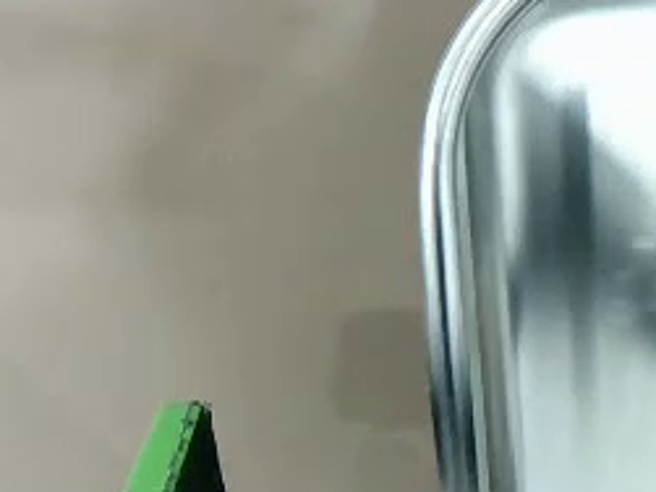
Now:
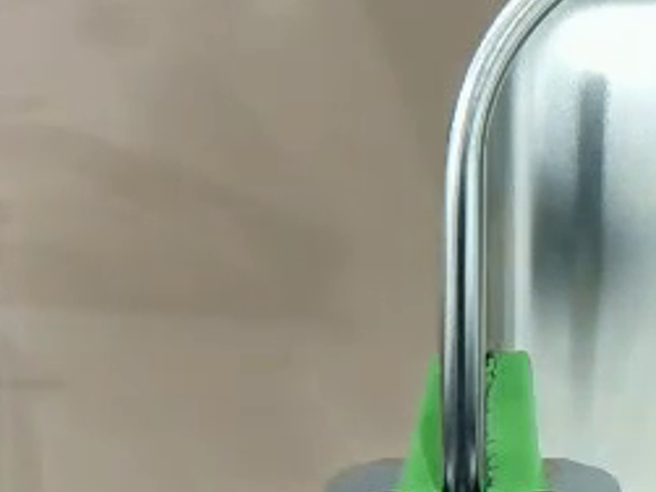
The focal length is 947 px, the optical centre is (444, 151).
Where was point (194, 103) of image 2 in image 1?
[34, 452]
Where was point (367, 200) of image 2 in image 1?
out of view
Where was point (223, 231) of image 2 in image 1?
out of view
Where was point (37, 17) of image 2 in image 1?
out of view
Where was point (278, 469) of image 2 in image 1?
out of view
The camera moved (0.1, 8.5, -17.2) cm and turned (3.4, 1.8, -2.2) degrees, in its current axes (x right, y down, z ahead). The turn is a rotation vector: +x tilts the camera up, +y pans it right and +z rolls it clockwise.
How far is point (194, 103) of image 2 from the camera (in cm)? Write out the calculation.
Match in image 1: (34, 452)
Lens distortion: too large to triangulate
Depth ≈ 33.9 cm
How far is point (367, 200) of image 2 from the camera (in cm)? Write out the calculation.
Match in image 1: out of view, so can't triangulate
Depth ≈ 34.8 cm
